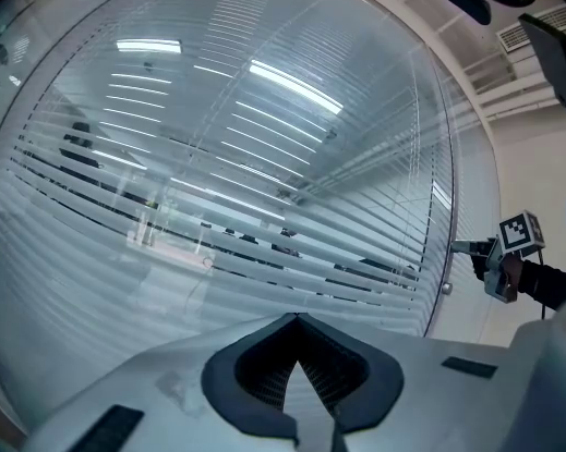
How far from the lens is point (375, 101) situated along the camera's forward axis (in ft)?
0.73

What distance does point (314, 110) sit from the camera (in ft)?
0.63

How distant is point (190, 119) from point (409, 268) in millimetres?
367

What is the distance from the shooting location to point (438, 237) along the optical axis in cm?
26.4

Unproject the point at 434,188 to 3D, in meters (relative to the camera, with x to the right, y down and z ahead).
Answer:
(0.319, -0.083, 0.267)

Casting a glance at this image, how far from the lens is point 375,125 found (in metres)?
0.22

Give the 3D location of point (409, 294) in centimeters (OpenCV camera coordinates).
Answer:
(21.8, 11.8, 22.5)

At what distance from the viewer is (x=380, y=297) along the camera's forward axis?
201 millimetres

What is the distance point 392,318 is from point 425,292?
4.49 inches

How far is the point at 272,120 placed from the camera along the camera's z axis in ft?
0.58

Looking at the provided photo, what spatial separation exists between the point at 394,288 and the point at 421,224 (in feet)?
0.43

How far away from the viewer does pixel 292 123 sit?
0.18 meters

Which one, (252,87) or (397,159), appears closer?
(252,87)

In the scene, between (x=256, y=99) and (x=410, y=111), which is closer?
(x=256, y=99)

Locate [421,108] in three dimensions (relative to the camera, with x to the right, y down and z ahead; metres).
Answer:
(0.337, -0.300, 0.281)

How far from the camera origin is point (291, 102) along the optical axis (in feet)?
0.60

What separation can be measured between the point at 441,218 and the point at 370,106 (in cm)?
27.5

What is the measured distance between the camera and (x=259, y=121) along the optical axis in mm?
171

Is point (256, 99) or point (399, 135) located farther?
point (399, 135)

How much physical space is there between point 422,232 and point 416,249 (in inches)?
1.61

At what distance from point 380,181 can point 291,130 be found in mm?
145
